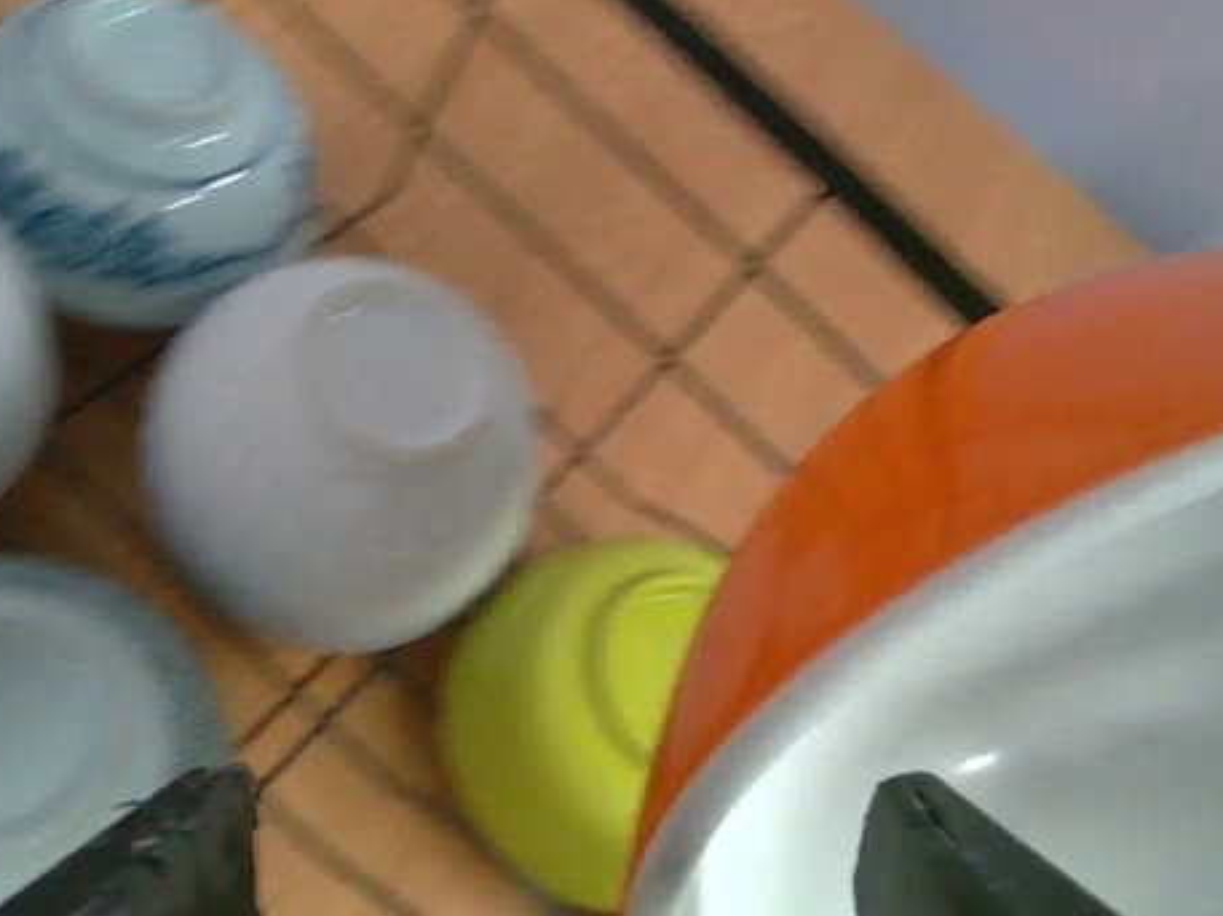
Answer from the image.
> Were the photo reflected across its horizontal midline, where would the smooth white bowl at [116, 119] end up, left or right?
left
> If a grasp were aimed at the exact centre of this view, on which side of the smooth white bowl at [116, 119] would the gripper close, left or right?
right
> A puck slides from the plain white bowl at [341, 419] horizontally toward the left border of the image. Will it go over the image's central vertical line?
no
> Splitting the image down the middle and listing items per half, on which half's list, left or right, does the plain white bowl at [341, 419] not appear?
right
